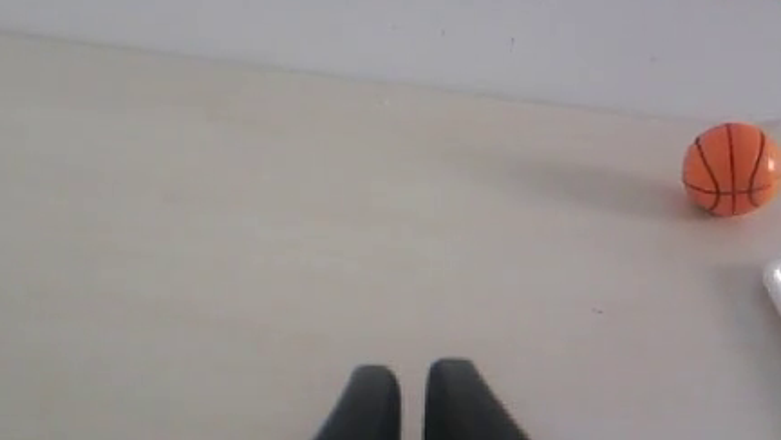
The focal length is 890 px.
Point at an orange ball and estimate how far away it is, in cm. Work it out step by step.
Pixel: (734, 171)
Endpoints: (696, 206), (768, 135)
Size in pixels = √((768 - 696)² + (206 - 135)²) = 101 px
Real size ≈ 6.2 cm
Depth = focal length · real size / size in pixels = 890 · 6.2 / 101 = 54.6 cm
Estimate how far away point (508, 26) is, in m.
0.69
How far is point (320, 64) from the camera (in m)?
0.70
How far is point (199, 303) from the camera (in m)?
0.43
